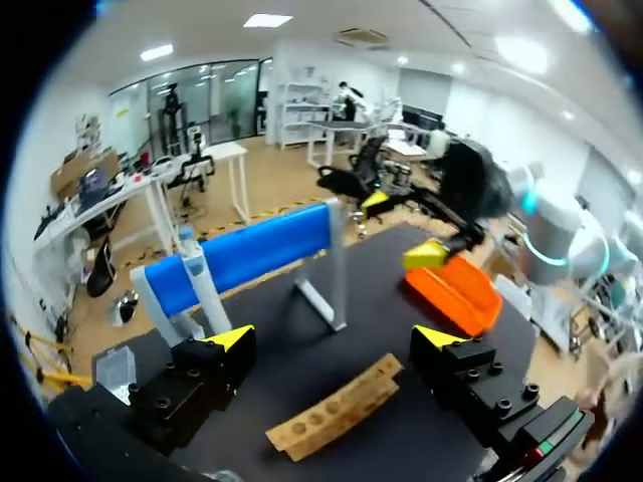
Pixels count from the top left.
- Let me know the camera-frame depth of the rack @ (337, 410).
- 0.25m
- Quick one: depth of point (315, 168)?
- 3.25m
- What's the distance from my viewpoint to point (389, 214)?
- 2.37m
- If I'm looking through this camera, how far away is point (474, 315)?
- 0.40m
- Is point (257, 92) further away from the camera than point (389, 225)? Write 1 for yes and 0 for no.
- 1
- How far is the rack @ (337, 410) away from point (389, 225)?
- 2.10m
